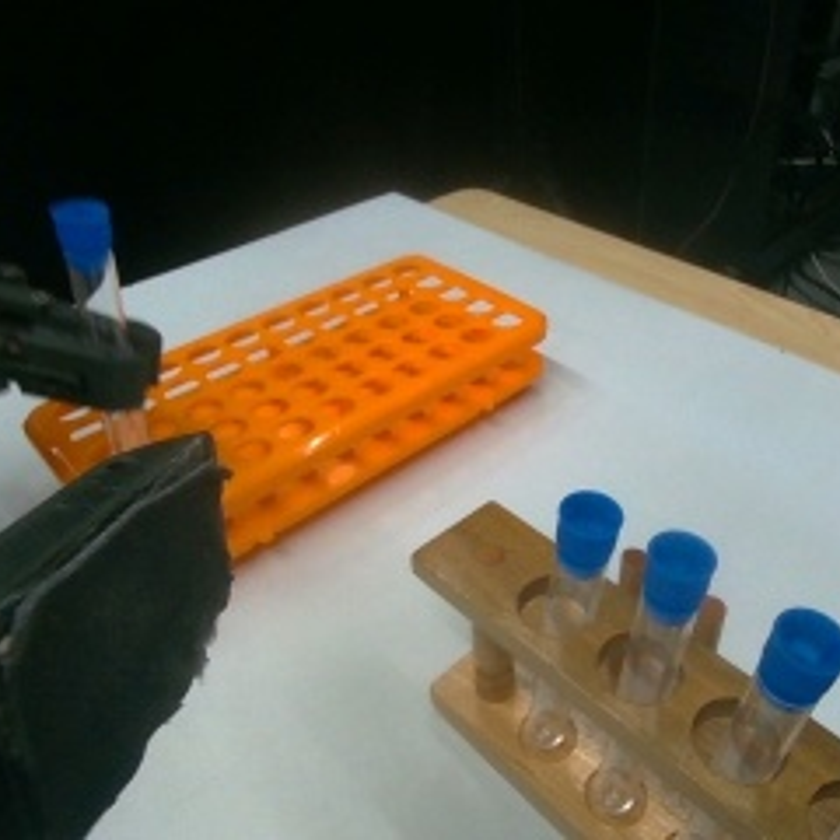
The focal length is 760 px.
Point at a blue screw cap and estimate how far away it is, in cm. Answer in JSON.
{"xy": [586, 533], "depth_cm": 18.6}
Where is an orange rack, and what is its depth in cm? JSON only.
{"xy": [344, 376], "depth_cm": 38.6}
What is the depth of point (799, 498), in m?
0.371
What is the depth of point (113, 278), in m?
0.250
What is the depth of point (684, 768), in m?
0.178
